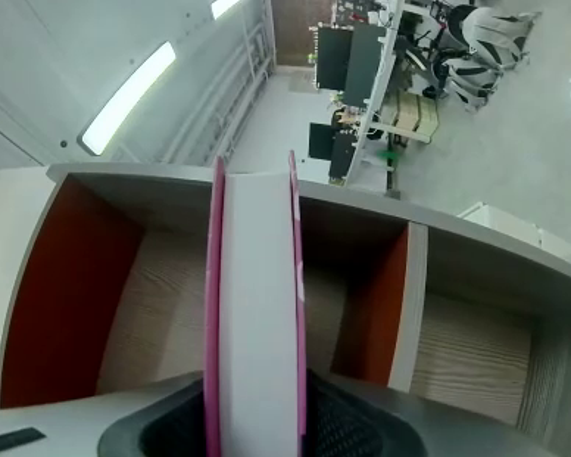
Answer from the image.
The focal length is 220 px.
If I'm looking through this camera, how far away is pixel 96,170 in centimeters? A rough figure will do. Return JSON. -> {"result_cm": 14}
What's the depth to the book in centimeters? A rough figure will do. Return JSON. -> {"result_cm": 8}
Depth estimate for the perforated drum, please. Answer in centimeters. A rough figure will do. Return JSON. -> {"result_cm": null}
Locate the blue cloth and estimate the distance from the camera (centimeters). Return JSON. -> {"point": null, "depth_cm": null}
